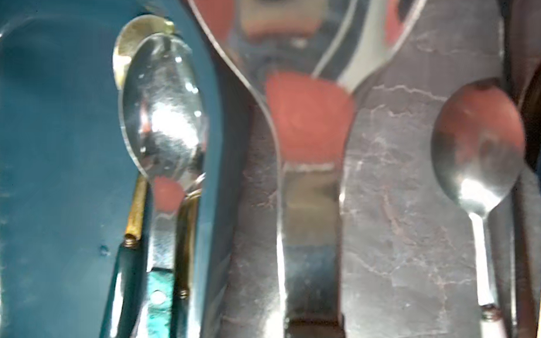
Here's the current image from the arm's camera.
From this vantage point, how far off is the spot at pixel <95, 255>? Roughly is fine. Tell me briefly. The spot at pixel <95, 255> appears at a camera distance of 9 in.
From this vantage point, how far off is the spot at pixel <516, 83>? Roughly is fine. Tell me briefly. The spot at pixel <516, 83> appears at a camera distance of 7 in.
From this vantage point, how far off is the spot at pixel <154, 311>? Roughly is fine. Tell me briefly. The spot at pixel <154, 311> appears at a camera distance of 8 in.
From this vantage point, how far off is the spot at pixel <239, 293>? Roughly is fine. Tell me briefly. The spot at pixel <239, 293> appears at a camera distance of 8 in.
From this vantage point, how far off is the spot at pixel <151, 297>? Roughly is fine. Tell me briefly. The spot at pixel <151, 297> appears at a camera distance of 8 in.
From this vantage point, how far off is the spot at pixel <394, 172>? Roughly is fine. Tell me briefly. The spot at pixel <394, 172> appears at a camera distance of 7 in.
